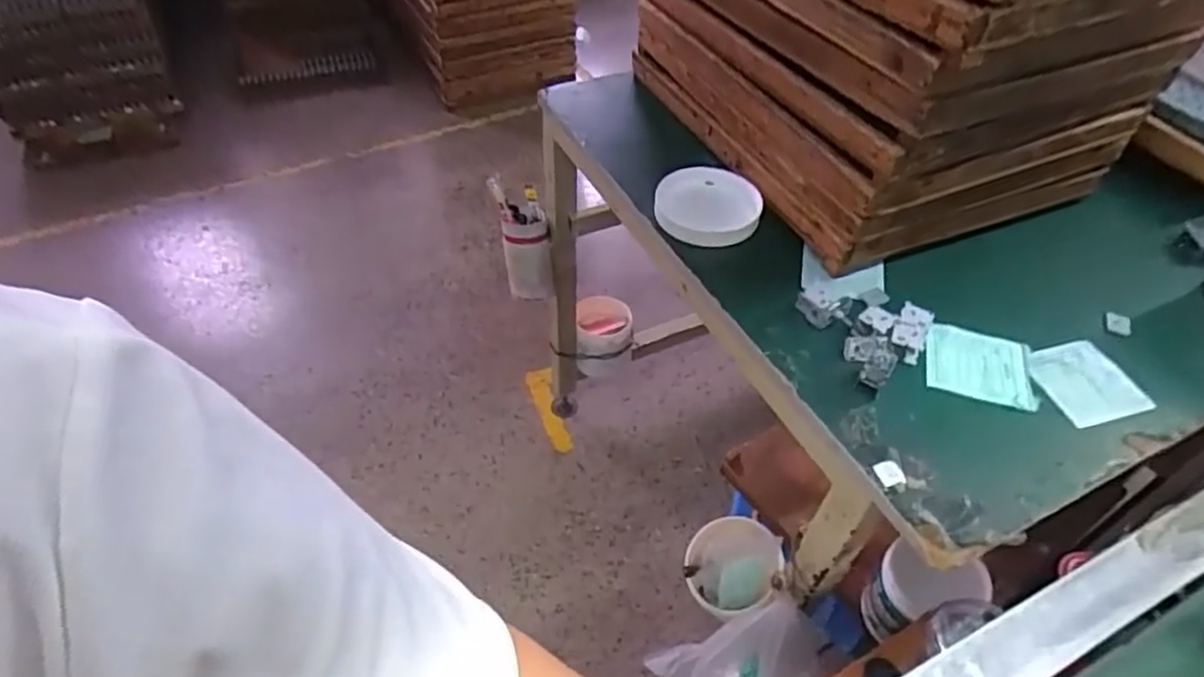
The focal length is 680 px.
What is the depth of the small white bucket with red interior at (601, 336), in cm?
141.2
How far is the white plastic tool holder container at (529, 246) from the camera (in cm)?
120.2
